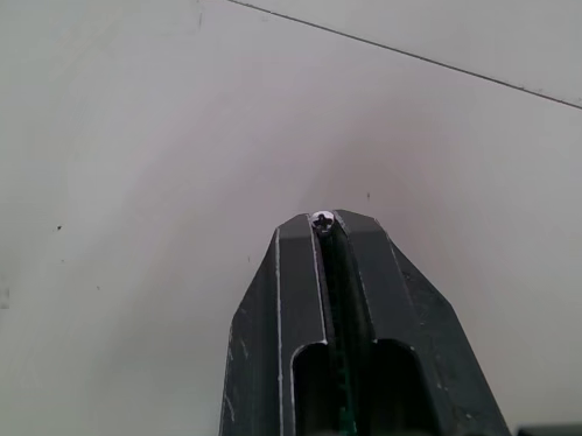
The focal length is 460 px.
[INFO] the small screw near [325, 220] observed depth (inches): 3.5
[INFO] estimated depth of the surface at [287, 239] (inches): 3.2
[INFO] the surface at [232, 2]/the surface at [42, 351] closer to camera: surface at [42, 351]
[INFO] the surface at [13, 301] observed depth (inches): 4.6
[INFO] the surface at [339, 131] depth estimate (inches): 5.2
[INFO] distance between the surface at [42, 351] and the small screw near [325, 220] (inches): 3.1
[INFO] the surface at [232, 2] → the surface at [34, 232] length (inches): 4.0
